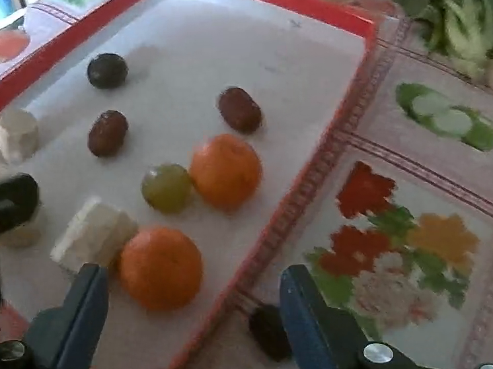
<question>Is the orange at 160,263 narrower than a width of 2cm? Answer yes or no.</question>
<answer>No.</answer>
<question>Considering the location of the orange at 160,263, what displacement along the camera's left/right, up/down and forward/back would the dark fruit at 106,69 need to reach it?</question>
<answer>Right: 4.5cm, down: 10.6cm, back: 10.5cm.</answer>
